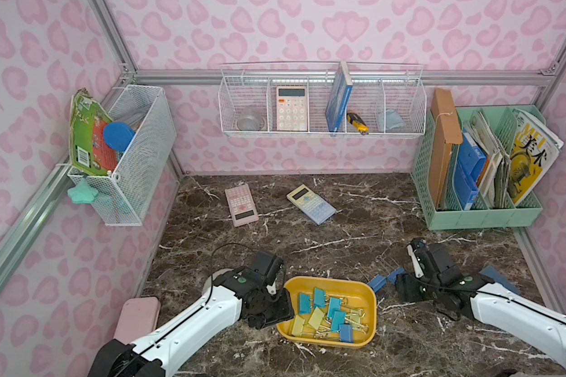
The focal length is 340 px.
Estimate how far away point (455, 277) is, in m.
0.687
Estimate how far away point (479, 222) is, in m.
1.055
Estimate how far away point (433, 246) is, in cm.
71.4
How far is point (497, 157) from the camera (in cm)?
93.3
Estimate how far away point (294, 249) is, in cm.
103.3
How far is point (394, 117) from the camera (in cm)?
103.2
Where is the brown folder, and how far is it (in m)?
(447, 130), 0.858 m
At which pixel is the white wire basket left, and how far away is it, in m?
(124, 197), 0.743 m
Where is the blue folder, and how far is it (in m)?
(469, 149), 0.987 m
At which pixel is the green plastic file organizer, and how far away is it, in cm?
(494, 180), 100.5 cm
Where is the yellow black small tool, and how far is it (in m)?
(355, 120), 0.969 m
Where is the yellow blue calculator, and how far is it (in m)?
(319, 209), 1.107 m
